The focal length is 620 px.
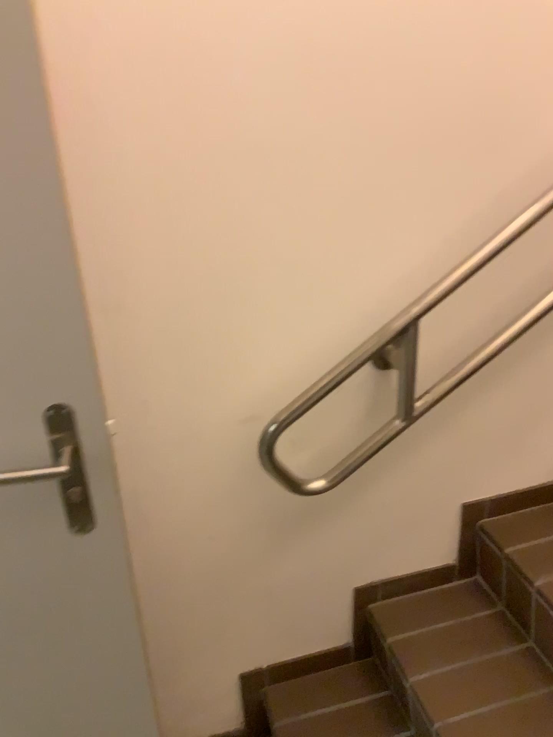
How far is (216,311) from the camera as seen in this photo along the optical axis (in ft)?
3.56

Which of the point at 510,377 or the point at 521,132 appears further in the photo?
the point at 510,377

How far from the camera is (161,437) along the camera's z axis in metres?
1.16

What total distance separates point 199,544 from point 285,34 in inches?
37.4

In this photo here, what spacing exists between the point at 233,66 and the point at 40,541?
796 mm

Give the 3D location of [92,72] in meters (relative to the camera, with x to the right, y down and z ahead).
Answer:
(-0.26, -0.42, 0.89)

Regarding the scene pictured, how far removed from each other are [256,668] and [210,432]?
0.66 meters

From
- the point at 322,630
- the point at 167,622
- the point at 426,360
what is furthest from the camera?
the point at 322,630

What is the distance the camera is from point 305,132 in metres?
1.01

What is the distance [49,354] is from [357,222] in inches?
22.5

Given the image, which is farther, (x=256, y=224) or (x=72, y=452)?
(x=256, y=224)

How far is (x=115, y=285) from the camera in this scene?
3.32 ft

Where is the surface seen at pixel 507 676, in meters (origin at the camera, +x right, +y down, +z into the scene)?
(0.48, 0.65, 1.28)

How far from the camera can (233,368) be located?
1.14 meters

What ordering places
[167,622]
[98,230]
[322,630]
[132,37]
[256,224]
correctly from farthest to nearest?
[322,630]
[167,622]
[256,224]
[98,230]
[132,37]

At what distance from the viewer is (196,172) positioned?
0.98 meters

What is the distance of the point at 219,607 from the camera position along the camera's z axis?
135cm

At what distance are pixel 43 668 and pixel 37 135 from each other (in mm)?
869

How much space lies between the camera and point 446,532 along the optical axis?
1474 millimetres

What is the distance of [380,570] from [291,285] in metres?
0.75

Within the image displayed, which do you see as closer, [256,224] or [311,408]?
[256,224]

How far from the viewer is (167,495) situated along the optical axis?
1.21m

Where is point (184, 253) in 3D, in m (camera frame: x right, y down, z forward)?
(-0.15, -0.18, 1.03)
